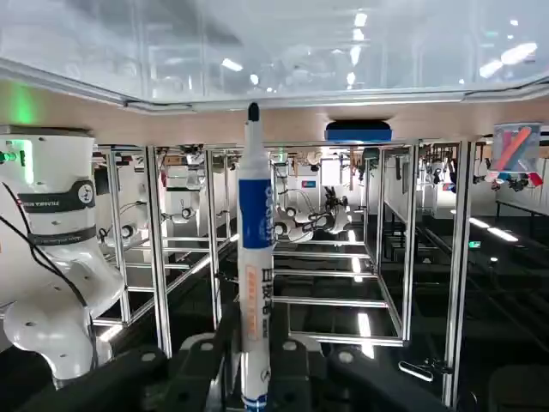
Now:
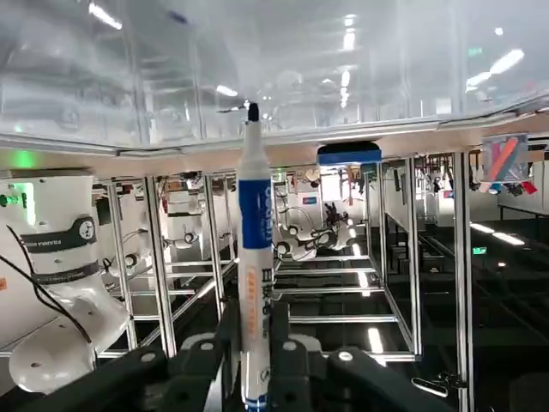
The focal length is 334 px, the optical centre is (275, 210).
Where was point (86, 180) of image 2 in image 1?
[86, 142]
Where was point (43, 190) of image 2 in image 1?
[42, 149]
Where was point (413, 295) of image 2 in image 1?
[405, 284]
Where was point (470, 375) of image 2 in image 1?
[456, 362]
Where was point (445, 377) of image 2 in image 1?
[432, 362]
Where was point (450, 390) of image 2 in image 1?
[436, 376]
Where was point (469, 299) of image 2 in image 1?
[463, 289]
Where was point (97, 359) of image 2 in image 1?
[92, 324]
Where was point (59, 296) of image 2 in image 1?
[56, 258]
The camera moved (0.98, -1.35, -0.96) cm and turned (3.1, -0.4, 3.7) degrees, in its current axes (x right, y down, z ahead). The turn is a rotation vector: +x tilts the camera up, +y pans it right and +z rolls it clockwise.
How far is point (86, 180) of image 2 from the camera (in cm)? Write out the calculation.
Same point in image 1: (86, 142)
Lens distortion: small
Corrected for the turn = (86, 142) rotated by (-3.1, 0.4, -3.7) degrees = (87, 173)
Parallax in y = 173 - 180 = -7 px, too small to triangulate
Estimated depth ≈ 65.0 cm
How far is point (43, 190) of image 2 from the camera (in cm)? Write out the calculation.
Same point in image 1: (42, 149)
Lens distortion: small
Corrected for the turn = (42, 149) rotated by (-3.1, 0.4, -3.7) degrees = (44, 183)
Parallax in y = 183 - 190 = -7 px, too small to triangulate
Estimated depth ≈ 59.0 cm
